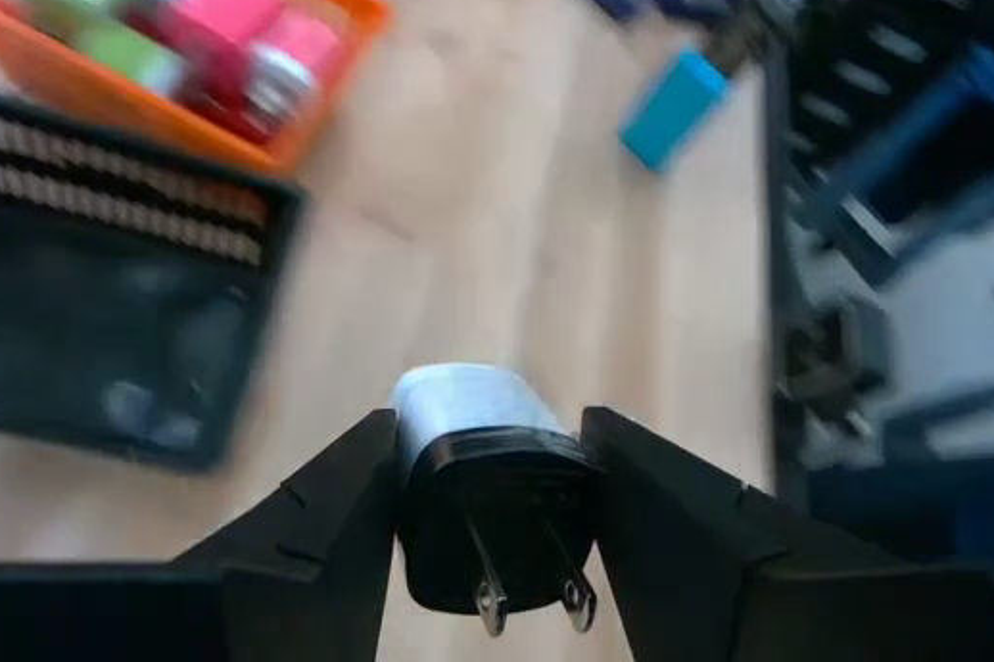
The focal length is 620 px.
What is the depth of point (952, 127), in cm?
78.9
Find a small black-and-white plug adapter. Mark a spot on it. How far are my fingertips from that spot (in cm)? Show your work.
Where the fingertips would meet: pixel (496, 431), depth ~ 11.0 cm
Small black-and-white plug adapter: pixel (488, 474), depth ~ 8.6 cm
Forward = object depth - fingertip depth = 8.6 - 11.0 = -2.4 cm
Right of the fingertips ~ -0.3 cm
Down from the fingertips ~ 0.2 cm
Straight-line distance = sqrt(forward**2 + right**2 + down**2) = sqrt((-2.4)**2 + (-0.3)**2 + 0.2**2) = 2.4 cm
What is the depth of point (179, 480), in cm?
22.8
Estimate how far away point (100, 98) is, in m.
0.235
